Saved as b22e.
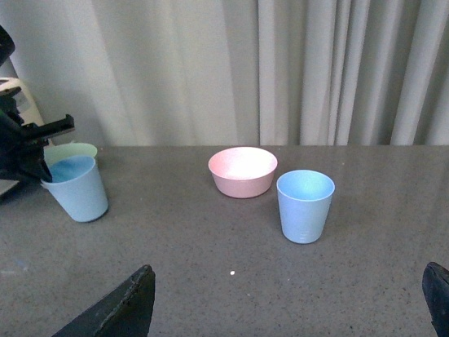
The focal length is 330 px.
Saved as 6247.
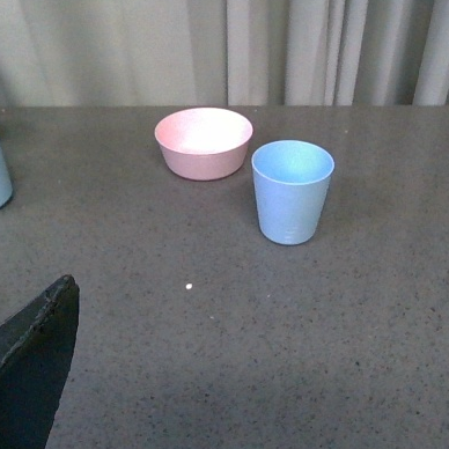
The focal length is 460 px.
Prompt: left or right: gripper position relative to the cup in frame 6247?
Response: left

